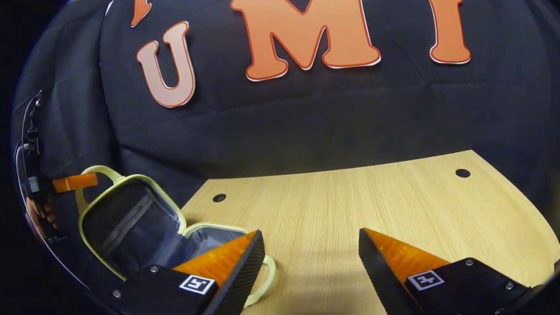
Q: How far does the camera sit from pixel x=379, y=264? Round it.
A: about 9 cm
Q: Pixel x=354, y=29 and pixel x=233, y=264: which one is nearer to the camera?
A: pixel x=233, y=264
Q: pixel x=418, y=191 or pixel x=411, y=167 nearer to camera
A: pixel x=418, y=191
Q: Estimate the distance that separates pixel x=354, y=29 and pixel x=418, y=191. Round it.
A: about 53 cm
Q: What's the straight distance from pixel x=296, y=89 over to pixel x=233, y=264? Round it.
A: about 49 cm
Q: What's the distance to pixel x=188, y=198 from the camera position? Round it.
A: about 86 cm
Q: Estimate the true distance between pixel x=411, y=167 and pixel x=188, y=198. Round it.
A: about 92 cm
